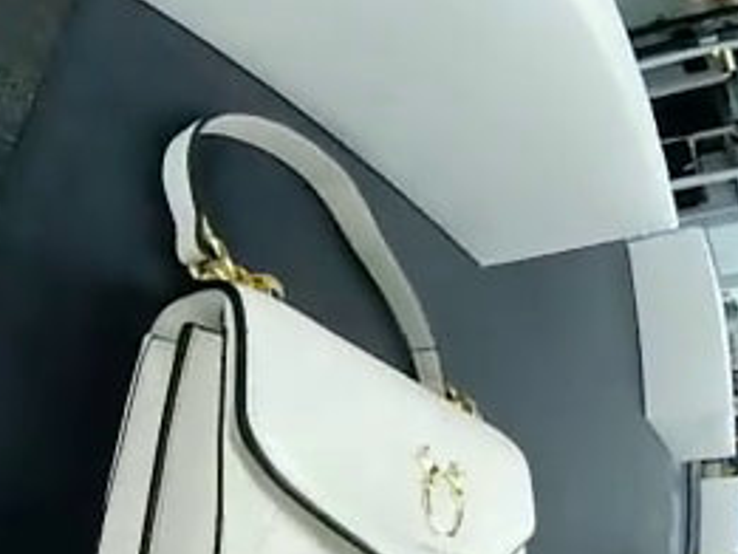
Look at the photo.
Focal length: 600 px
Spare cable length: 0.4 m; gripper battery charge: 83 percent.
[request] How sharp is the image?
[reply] The image is rather soft and blurry, with little fine detail.
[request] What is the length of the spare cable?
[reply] The spare cable is 0.4 m long.
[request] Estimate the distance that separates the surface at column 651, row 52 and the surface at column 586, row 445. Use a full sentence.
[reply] A straight line from the surface at column 651, row 52 to the surface at column 586, row 445 would be 3259 mm long.
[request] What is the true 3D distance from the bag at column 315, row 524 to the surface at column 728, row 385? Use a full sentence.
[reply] Taking depth into account, the bag at column 315, row 524 and the surface at column 728, row 385 are 863 mm apart.
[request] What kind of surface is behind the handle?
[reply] A plain, dark grey surface
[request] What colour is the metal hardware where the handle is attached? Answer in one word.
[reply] Gold
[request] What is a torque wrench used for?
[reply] Tightening bolts to a set torque
